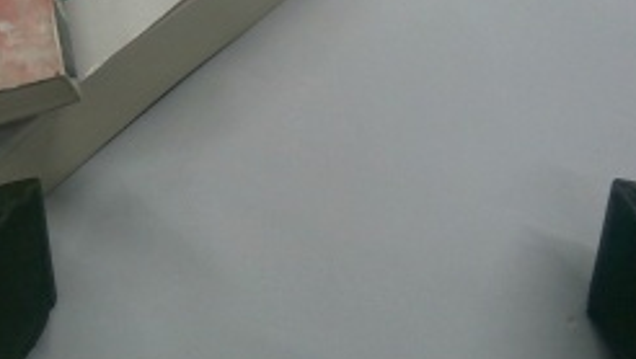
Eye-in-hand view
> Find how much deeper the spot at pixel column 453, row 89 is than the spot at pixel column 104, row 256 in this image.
The front-to-back separation from the spot at pixel column 104, row 256 back to the spot at pixel column 453, row 89 is 2.2 cm.
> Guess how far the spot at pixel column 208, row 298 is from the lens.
The distance between the camera and the spot at pixel column 208, row 298 comes out to 9.6 cm.
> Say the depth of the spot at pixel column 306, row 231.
The spot at pixel column 306, row 231 is at a depth of 10.3 cm.
